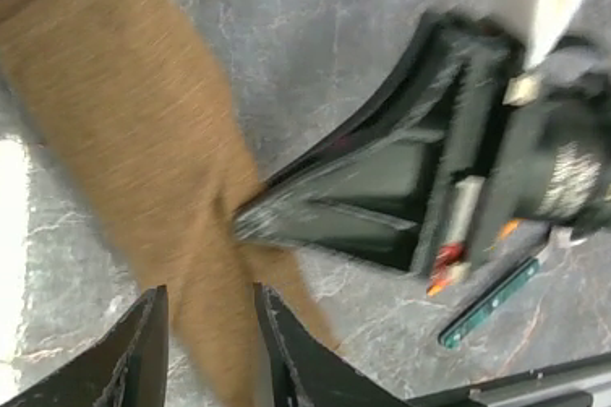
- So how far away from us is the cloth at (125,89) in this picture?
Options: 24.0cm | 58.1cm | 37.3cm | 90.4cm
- 24.0cm
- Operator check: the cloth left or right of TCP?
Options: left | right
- left
